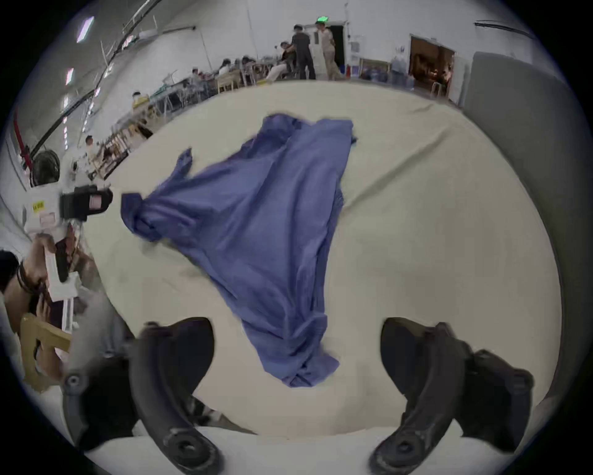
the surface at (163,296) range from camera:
19.1 centimetres
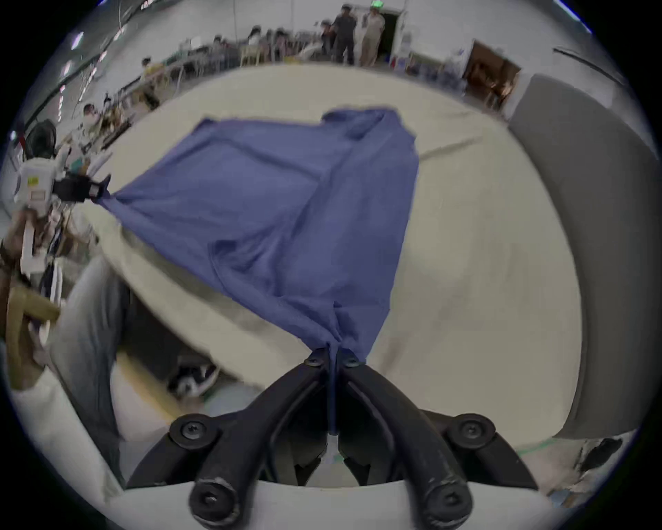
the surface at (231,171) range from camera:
27.8 centimetres
